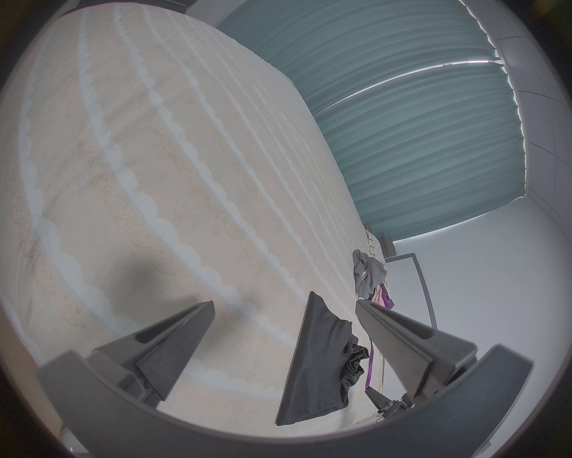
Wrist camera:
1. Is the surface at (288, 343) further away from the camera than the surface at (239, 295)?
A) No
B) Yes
B
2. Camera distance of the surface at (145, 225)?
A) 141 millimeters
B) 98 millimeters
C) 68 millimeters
B
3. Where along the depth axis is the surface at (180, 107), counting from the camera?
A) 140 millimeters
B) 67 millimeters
A
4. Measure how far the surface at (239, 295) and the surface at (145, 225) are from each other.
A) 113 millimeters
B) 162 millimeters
A
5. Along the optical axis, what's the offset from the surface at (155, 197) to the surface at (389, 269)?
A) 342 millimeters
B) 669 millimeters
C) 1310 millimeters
C
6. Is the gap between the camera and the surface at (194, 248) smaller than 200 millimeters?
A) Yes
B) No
A
